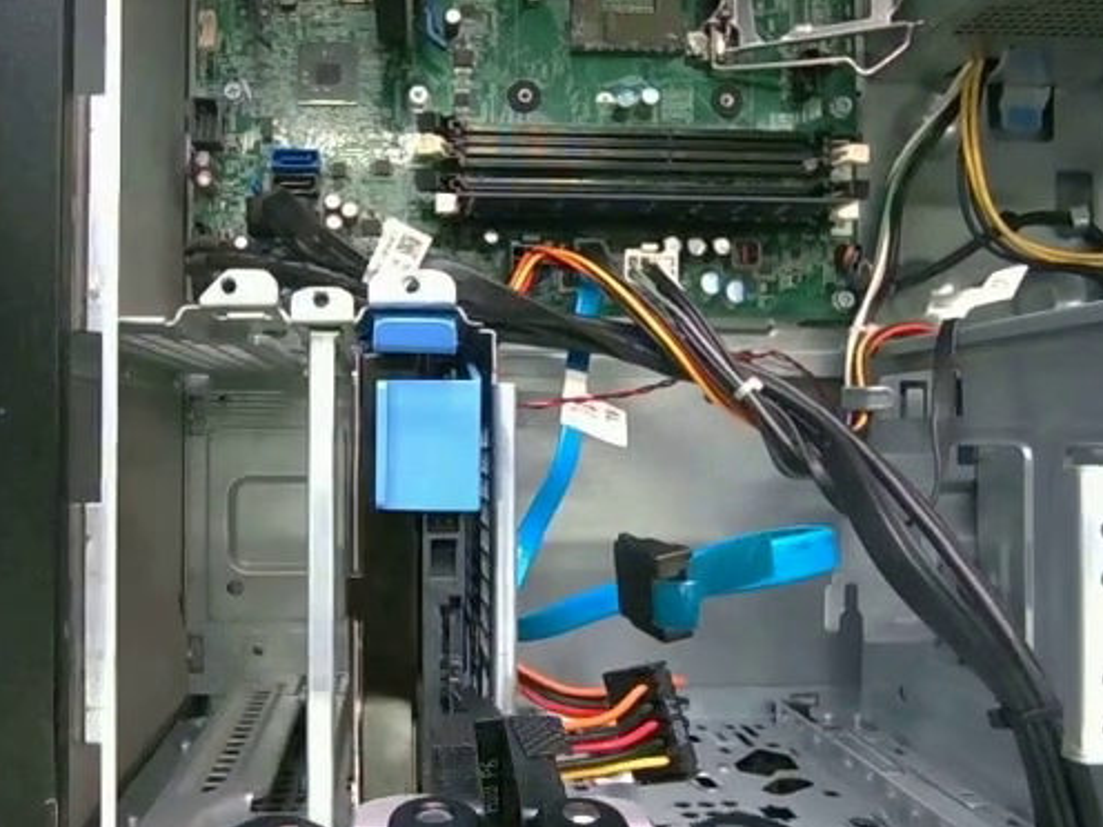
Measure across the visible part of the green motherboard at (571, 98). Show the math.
Physical size ≈ 24.2 cm
Edge pixels: (194, 98), (857, 98)
Size in the image = 857 − 194 = 663 px
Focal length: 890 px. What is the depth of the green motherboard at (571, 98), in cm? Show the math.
Distance = focal length × physical size ÷ size in the image = 890 × 24.2 ÷ 663 = 32.5 cm
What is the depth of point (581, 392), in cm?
27.2
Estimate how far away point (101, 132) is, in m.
0.16
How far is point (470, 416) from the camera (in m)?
0.18
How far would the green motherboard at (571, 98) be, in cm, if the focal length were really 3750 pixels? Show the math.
Distance = focal length × physical size ÷ size in the image = 3750 × 24.2 ÷ 663 = 136.9 cm
